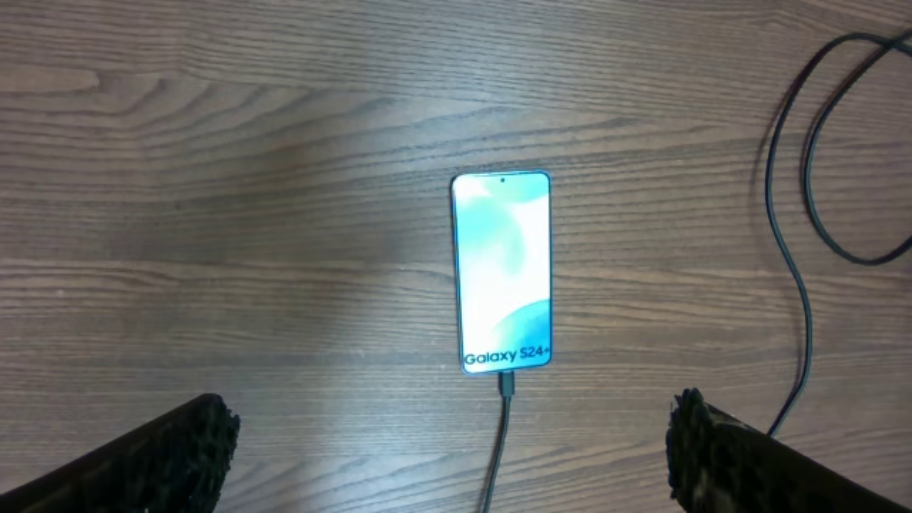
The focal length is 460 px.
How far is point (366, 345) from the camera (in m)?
0.359
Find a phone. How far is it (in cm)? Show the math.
Location: (502, 200)
Edges: (500, 173), (507, 369)
Apparent size = √((507 - 500)² + (369 - 173)²) = 196 px
Physical size ≈ 15.6 cm
Distance from the camera = focal length × physical size / apparent size = 460 × 15.6 / 196 = 36.6 cm
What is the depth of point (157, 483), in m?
0.074
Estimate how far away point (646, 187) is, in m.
0.373
